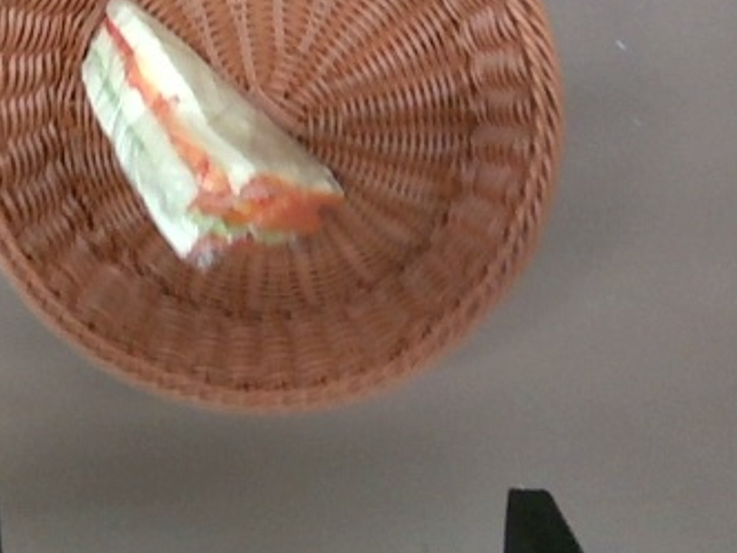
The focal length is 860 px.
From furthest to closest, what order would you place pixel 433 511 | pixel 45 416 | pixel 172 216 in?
pixel 433 511
pixel 45 416
pixel 172 216

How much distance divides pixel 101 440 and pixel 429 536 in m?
0.213

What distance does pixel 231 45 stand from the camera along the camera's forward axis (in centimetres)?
43.2

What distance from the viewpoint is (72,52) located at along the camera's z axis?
0.431 metres

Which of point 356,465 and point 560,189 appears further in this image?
point 356,465

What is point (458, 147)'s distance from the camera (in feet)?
1.485

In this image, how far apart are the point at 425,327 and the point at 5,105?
238 mm

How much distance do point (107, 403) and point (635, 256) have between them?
320 millimetres

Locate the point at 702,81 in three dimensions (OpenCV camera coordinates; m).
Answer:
(0.177, -0.104, 0.461)

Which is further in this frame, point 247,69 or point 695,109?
point 695,109

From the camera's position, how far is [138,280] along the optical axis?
472 mm

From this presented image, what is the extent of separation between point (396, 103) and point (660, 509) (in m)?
0.310

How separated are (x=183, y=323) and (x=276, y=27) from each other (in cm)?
16.7

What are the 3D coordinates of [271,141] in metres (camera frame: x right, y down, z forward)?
(-0.045, -0.063, 0.395)

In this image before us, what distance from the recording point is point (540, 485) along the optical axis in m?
0.546

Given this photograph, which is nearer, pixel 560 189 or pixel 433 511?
pixel 560 189

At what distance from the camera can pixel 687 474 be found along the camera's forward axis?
1.796 ft

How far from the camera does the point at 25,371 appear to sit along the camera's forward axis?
1.655ft

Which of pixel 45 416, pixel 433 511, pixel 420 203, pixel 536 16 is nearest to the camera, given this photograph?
pixel 536 16

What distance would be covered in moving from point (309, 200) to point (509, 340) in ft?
0.561

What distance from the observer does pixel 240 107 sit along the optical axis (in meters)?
0.399

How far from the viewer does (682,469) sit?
1.791ft

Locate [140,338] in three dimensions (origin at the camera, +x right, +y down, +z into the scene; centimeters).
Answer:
(-12.1, 3.3, 45.4)
